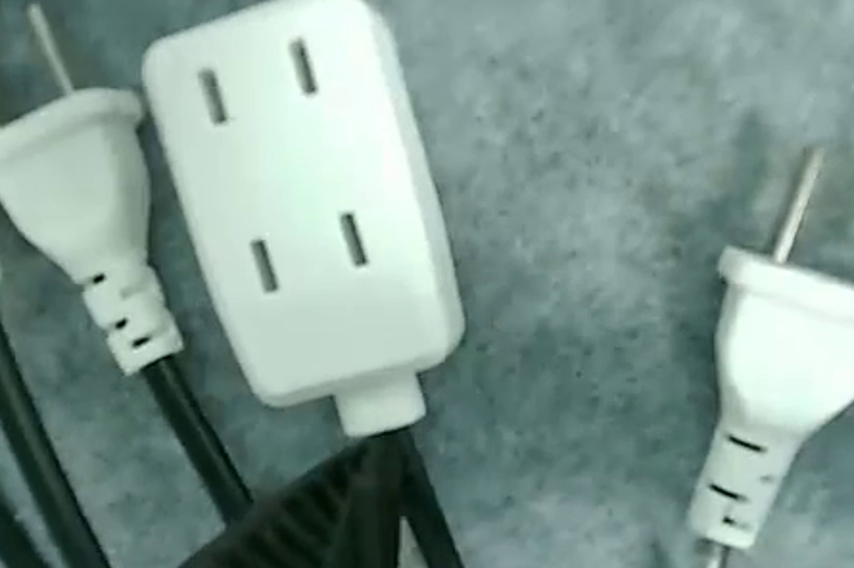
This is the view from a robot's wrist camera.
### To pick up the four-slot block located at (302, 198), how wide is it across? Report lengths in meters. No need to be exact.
Close to 0.03 m.

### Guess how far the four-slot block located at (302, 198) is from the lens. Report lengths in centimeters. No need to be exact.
11 cm, roughly.

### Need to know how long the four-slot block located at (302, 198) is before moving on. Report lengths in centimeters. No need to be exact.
That's around 6 cm.

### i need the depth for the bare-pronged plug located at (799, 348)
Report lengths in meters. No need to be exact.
About 0.11 m from the camera.

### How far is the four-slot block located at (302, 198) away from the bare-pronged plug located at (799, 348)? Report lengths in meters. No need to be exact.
My estimate is 0.06 m.

